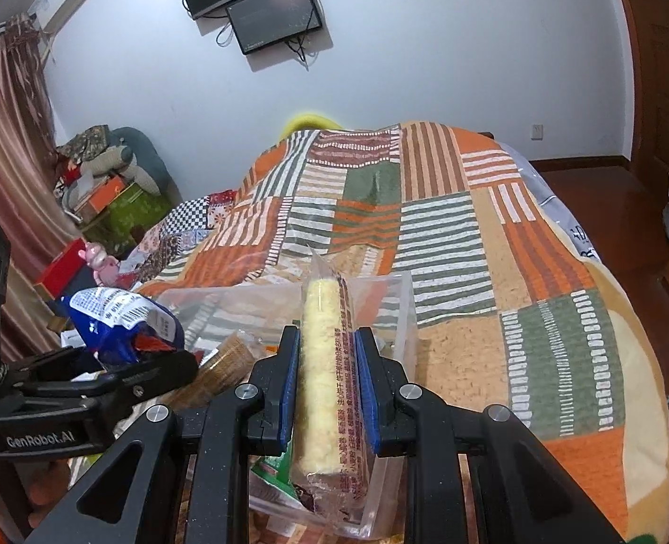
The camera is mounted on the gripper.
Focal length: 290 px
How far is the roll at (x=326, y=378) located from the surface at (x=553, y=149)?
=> 1.873m
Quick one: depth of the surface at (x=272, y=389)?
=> 0.079m
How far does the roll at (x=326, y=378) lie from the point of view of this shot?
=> 0.092m
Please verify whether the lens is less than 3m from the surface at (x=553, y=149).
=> Yes
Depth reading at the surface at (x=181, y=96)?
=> 1.183m
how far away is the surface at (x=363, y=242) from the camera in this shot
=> 0.440m
